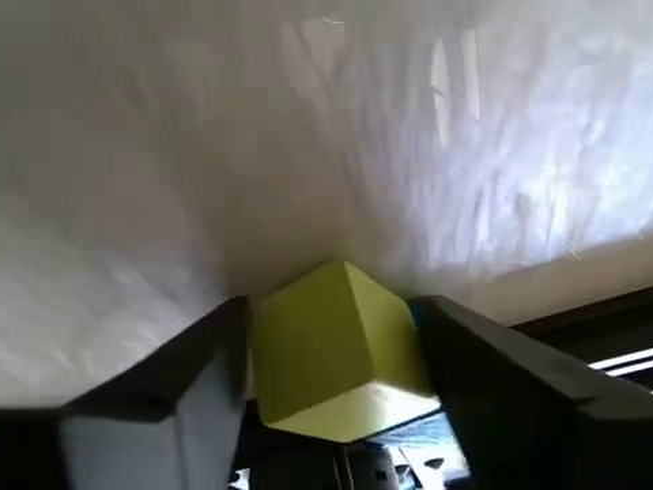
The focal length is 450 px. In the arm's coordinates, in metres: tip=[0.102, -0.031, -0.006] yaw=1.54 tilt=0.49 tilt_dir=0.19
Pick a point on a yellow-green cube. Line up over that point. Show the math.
Yellow-green cube: pixel (329, 349)
Where the gripper would land: (331, 321)
Error right in the image ~ -0.004 m
Error up in the image ~ 0.013 m (measured in the arm's xy plane; from this camera angle, the point appears below the landing spot)
Image right, in the arm's axes = (cos(yaw), sin(yaw)) = (cos(1.54), sin(1.54)) = (0.031, 1.000)
Image up, in the arm's axes = (-sin(yaw), cos(yaw)) = (-1.000, 0.031)
Move = error right * image right + error up * image up = -0.004 * (0.031, 1.000) + 0.013 * (-1.000, 0.031) = (-0.013, -0.004) m
Target = tip + move = (0.102, -0.031) + (-0.013, -0.004) = (0.089, -0.035) m
Length of the move = sqrt((-0.013)**2 + (-0.004)**2) = 0.014 m
Lined up before moving (within 0.02 m)? 0.014 < 0.02, so yes
